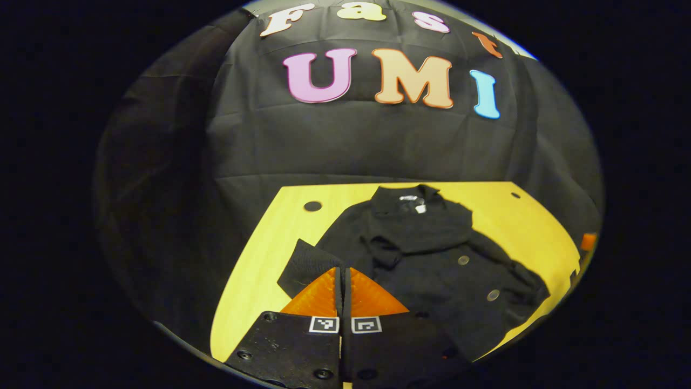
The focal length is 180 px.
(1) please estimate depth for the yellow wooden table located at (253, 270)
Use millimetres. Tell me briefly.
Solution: The range from the camera to the yellow wooden table located at (253, 270) is 252 millimetres.
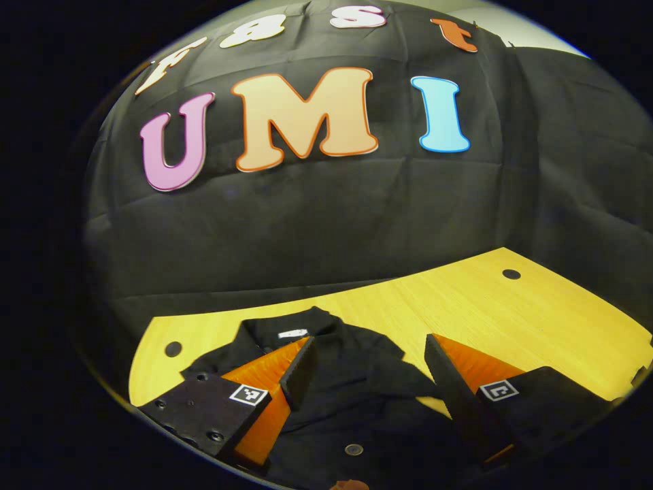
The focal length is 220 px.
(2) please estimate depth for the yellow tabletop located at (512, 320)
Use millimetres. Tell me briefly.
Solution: The range from the camera to the yellow tabletop located at (512, 320) is 264 millimetres.
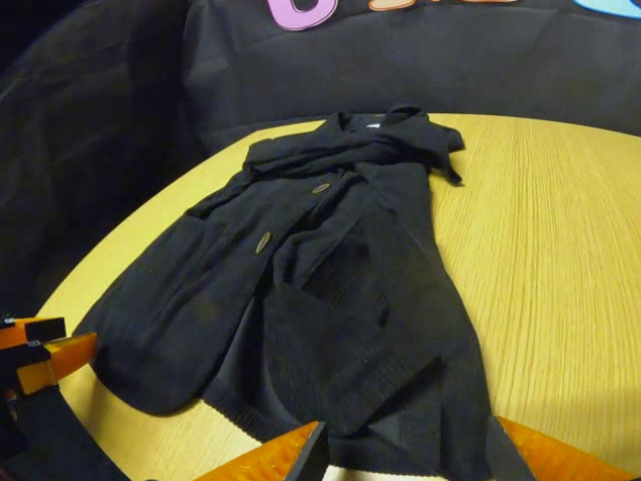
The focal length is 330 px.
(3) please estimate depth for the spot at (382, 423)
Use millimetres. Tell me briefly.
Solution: The range from the camera to the spot at (382, 423) is 141 millimetres.
